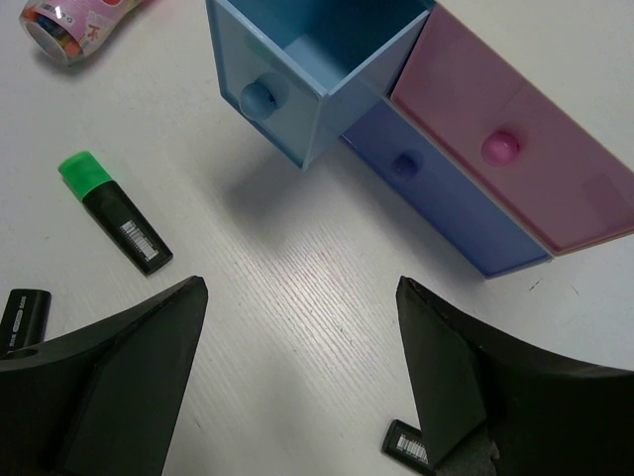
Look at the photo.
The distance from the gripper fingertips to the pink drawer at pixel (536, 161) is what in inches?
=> Distance is 5.9 inches.
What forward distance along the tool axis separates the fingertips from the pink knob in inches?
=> The pink knob is 3.6 inches ahead.
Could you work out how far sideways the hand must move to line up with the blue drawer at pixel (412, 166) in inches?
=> About 3.0 inches to the right.
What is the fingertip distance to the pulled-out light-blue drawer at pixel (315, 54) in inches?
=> approx 7.0 inches
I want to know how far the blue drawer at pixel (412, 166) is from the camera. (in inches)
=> About 11.5 inches.
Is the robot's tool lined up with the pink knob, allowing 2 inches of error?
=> No.
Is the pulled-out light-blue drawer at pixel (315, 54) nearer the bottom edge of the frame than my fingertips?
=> No.
